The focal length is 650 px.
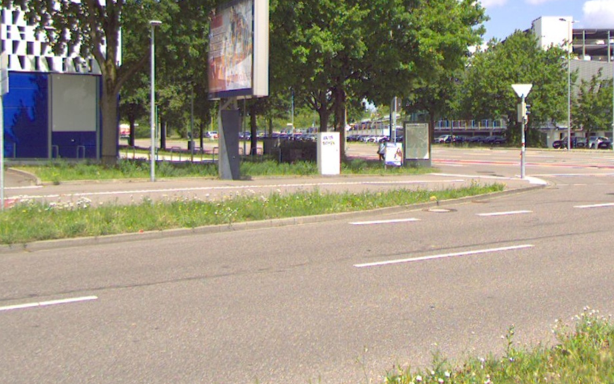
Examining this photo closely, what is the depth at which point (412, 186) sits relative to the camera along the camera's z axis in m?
16.9

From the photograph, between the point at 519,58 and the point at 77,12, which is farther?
the point at 519,58

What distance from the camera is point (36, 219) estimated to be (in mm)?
10089

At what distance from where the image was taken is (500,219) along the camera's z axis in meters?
11.5

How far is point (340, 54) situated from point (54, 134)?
1683 centimetres

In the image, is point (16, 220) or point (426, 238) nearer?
point (426, 238)

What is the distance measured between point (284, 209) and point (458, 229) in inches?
130

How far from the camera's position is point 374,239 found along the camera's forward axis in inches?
370

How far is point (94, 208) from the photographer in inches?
445

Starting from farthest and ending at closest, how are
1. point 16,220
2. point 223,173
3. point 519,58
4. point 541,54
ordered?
1. point 519,58
2. point 541,54
3. point 223,173
4. point 16,220

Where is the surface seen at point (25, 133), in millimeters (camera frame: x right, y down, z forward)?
(-15320, -3087, 35867)

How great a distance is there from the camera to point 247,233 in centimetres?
1015

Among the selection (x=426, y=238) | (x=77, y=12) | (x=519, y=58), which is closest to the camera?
(x=426, y=238)

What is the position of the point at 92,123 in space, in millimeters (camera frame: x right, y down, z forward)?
(-10127, -3136, 30995)

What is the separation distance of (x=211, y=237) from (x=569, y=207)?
25.3ft

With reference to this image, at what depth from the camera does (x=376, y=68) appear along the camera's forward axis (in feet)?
100

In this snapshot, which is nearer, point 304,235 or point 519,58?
point 304,235

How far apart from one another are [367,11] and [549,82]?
45369mm

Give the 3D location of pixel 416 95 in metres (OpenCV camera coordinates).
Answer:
(13.15, -11.15, 77.98)

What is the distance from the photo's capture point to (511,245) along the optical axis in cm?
894

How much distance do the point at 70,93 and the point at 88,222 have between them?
21993 mm

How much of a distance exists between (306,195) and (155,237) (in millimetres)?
4276

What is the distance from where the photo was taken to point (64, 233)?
32.3 feet
